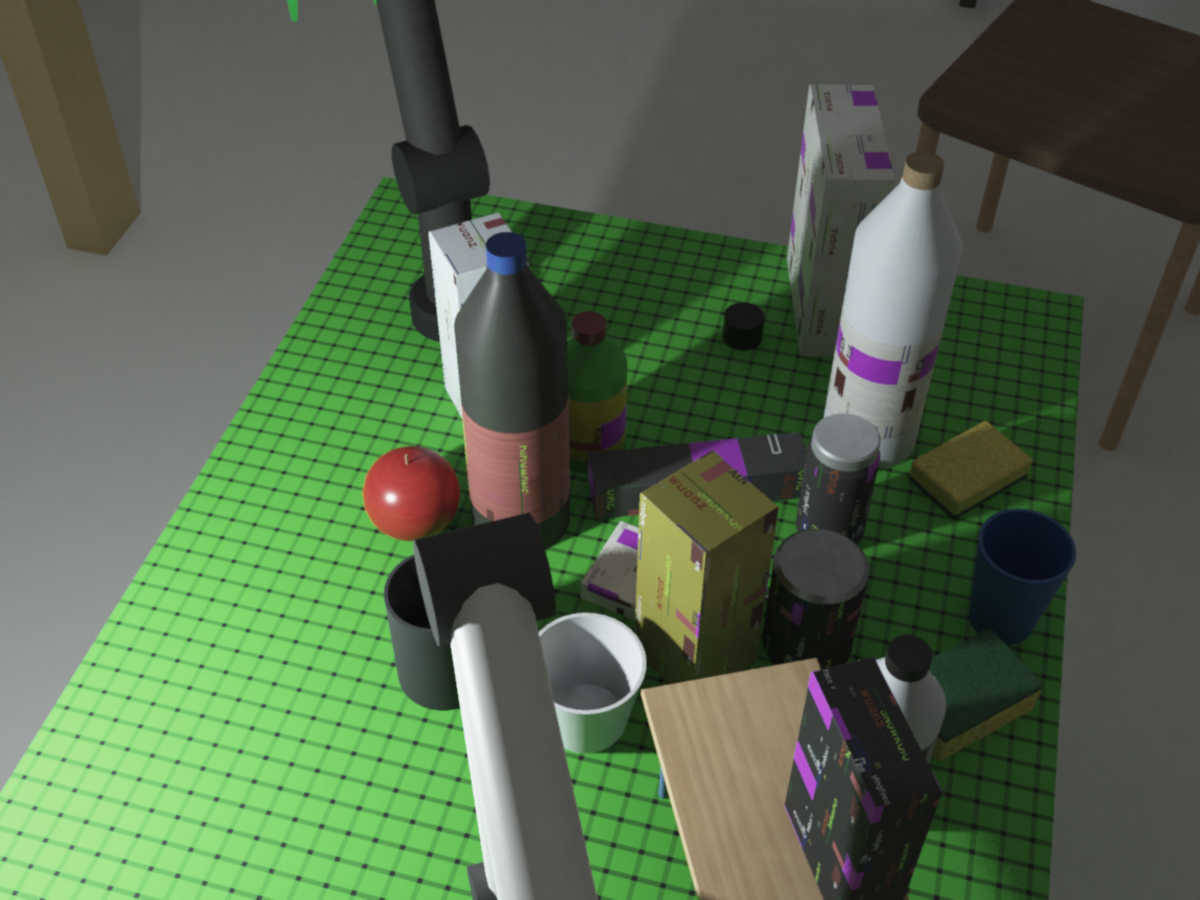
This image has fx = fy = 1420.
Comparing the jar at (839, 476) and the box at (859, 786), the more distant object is the jar.
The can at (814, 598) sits 1.08m from the camera.
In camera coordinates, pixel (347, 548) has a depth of 1.25m.
